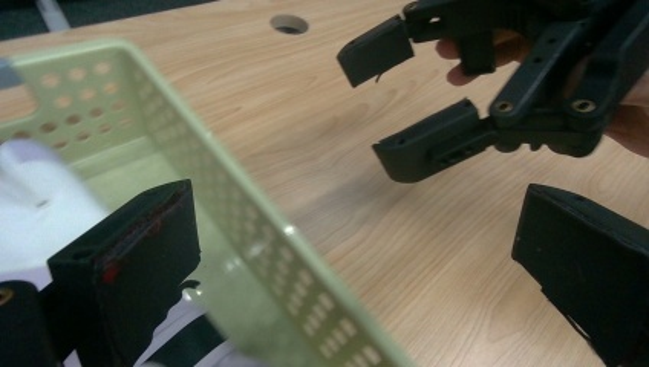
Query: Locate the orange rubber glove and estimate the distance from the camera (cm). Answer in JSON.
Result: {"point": null, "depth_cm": null}
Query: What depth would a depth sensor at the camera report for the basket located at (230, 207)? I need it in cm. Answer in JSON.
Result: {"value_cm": 20.0}
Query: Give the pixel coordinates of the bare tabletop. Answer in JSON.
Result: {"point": [322, 161]}
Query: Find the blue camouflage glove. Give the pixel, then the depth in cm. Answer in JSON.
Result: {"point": null, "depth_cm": null}
